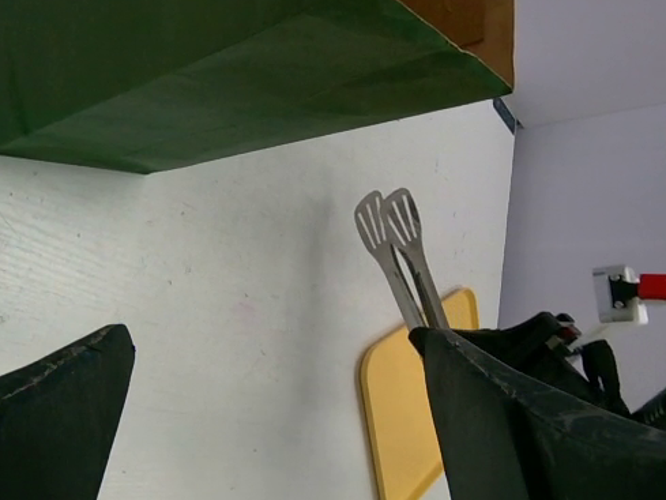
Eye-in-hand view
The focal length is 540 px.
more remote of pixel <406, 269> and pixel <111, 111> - pixel <406, 269>
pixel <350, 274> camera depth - 59.2 centimetres
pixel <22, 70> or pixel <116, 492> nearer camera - pixel <22, 70>
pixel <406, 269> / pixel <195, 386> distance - 22.0 centimetres
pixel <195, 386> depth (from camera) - 42.0 centimetres
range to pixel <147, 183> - 39.4 centimetres
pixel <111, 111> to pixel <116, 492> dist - 27.3 centimetres
